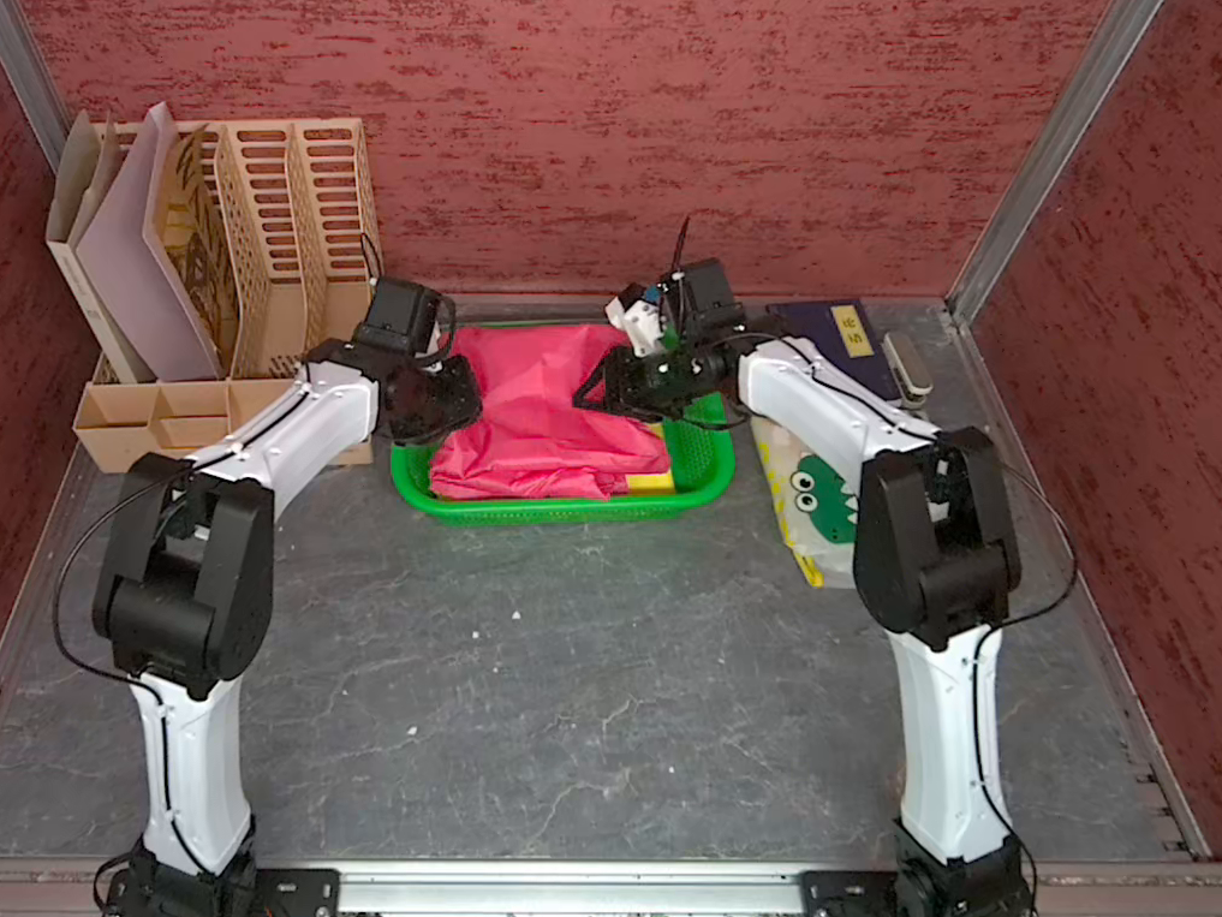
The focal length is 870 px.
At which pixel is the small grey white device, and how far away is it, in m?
(904, 349), 1.133 m
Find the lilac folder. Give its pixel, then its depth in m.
(118, 254), 0.947 m
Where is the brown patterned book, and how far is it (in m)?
(192, 227), 1.027 m
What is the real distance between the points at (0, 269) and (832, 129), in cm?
97.3
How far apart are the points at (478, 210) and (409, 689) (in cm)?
60.6
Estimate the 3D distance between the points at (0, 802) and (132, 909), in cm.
18.1
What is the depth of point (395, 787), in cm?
82.5
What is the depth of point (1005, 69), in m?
0.99
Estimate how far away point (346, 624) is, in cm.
92.8
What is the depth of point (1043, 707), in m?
0.88
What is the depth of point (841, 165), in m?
1.10
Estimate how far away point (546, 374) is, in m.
0.98
